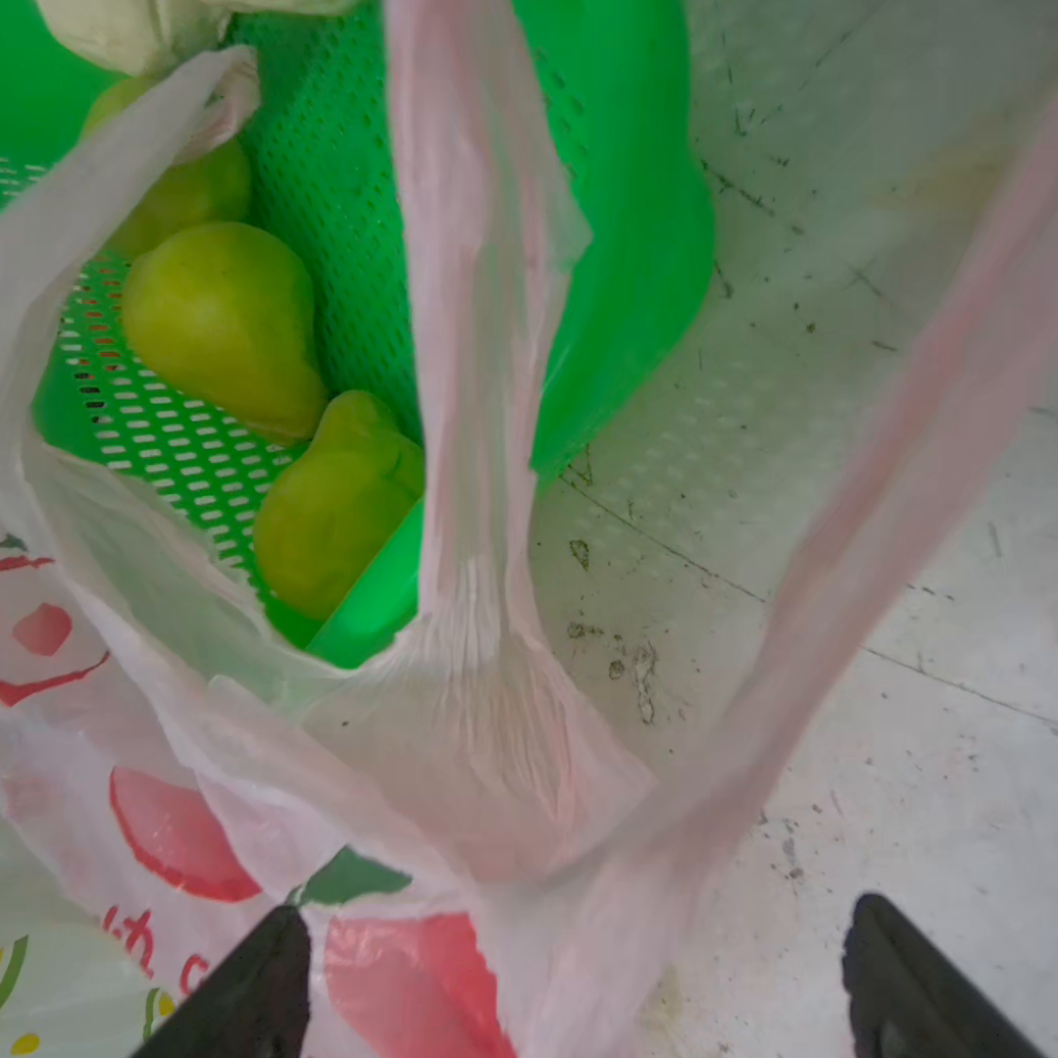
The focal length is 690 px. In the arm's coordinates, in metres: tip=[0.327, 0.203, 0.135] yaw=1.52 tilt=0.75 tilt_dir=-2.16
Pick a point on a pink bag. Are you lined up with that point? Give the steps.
Pink bag: at (167, 835)
Spot straight below the gripper: (848, 710)
Offset right in the image ≈ -0.124 m
Offset up in the image ≈ -0.025 m
Image right, in the arm's axes = (cos(yaw), sin(yaw)) = (cos(1.52), sin(1.52)) = (0.051, 0.999)
Image up, in the arm's axes = (-sin(yaw), cos(yaw)) = (-0.999, 0.051)
Move = offset right × image right + offset up × image up = -0.124 × (0.051, 0.999) + (-0.025) × (-0.999, 0.051) = (0.019, -0.125) m
Target = tip + move = (0.327, 0.203) + (0.019, -0.125) = (0.346, 0.078) m
Length of the move = √(0.019² + (-0.125)²) = 0.126 m
Lined up (within 0.02 m)? 0.126 ≥ 0.02, so no
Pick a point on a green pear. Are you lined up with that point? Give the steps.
Green pear: at (338, 503)
Spot straight below the gripper: (848, 710)
Offset right in the image ≈ -0.141 m
Offset up in the image ≈ 0.050 m
Image right, in the arm's axes = (cos(yaw), sin(yaw)) = (cos(1.52), sin(1.52)) = (0.051, 0.999)
Image up, in the arm's axes = (-sin(yaw), cos(yaw)) = (-0.999, 0.051)
Move = offset right × image right + offset up × image up = -0.141 × (0.051, 0.999) + 0.050 × (-0.999, 0.051) = (-0.057, -0.138) m
Target = tip + move = (0.327, 0.203) + (-0.057, -0.138) = (0.270, 0.065) m
Length of the move = √((-0.057)² + (-0.138)²) = 0.149 m
Lined up (within 0.02 m)? 0.149 ≥ 0.02, so no
